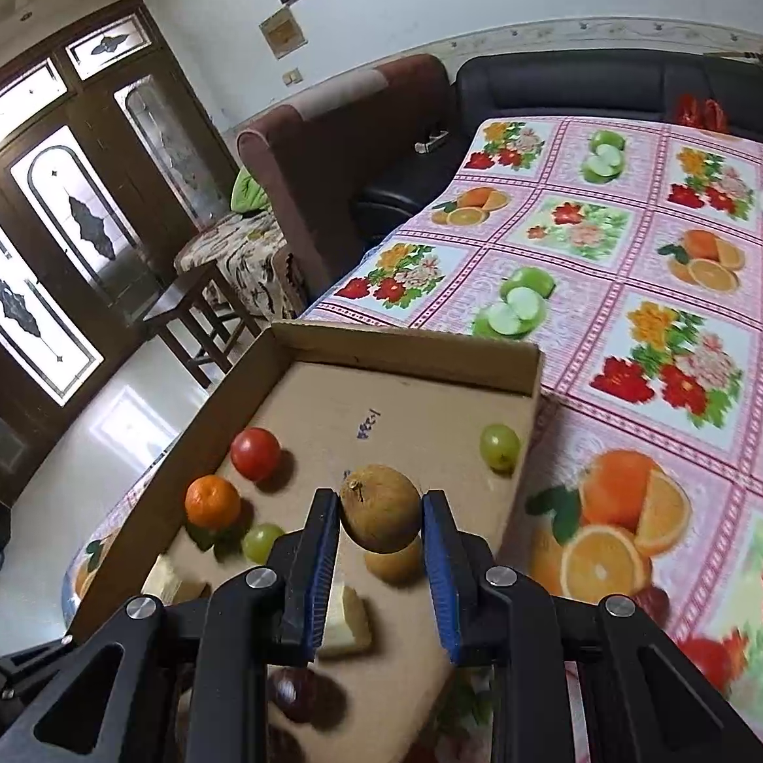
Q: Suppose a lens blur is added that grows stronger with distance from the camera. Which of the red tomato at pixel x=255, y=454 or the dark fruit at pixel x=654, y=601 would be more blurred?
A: the red tomato
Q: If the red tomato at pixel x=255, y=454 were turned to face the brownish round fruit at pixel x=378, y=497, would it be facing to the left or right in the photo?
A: right
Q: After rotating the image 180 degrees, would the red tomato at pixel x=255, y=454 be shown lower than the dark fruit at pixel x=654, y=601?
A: yes
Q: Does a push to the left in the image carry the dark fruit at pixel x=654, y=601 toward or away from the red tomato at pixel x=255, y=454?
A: toward
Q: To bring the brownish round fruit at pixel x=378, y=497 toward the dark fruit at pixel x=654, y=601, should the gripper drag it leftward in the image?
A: no
